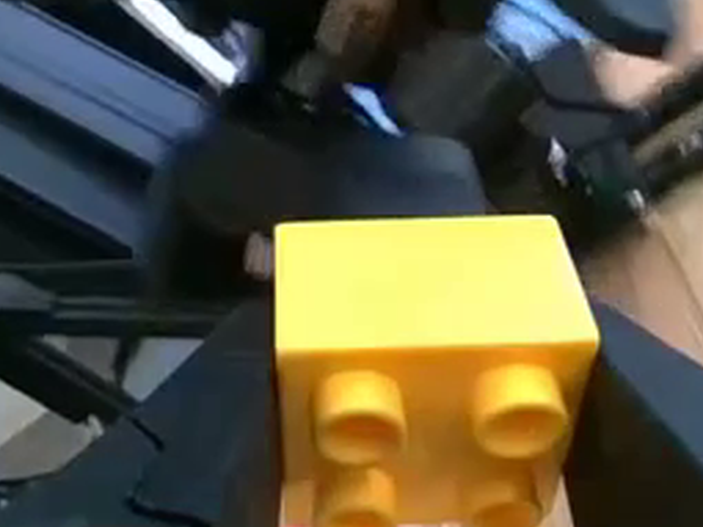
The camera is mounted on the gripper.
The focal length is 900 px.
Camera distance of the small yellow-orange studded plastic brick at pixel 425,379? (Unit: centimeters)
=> about 9.4 cm
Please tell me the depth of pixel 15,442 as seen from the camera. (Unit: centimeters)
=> about 324.3 cm
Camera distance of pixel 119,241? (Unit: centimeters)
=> about 288.0 cm
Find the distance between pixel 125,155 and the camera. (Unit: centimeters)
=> about 306.3 cm
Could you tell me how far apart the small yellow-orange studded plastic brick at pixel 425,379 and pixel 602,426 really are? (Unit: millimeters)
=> about 18 mm
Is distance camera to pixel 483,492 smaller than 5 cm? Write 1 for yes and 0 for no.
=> 0
